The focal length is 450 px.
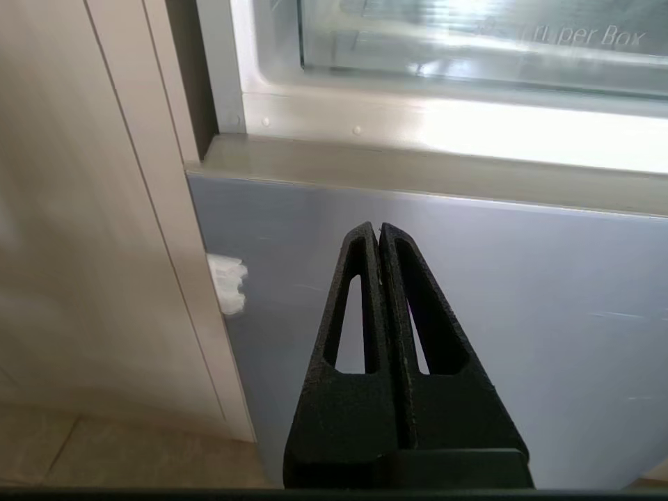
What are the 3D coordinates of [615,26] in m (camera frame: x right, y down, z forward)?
(0.222, -0.177, 0.350)

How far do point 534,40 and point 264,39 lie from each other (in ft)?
0.730

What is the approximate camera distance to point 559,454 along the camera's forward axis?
66.9cm

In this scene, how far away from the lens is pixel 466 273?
0.424 m

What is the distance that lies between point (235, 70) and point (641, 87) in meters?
0.349

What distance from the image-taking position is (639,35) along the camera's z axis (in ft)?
1.160

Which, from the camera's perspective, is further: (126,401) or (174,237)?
(126,401)

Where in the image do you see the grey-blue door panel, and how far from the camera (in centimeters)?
(518, 328), 47.1 centimeters

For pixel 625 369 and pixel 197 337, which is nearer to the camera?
pixel 625 369

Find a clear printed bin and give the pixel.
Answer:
(518,42)

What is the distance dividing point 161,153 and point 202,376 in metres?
0.454

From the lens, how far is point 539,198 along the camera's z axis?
0.369m

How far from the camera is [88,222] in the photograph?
0.558 metres

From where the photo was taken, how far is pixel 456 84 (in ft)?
1.294

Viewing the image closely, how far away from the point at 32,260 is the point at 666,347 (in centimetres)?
79.5

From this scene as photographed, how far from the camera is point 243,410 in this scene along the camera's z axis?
0.854 meters

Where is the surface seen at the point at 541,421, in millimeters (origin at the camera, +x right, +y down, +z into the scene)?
(280, 231, 602)

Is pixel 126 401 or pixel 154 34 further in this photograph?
pixel 126 401

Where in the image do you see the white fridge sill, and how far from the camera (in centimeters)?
[483,131], 39.6 centimeters

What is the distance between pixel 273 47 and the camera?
38.7 centimetres
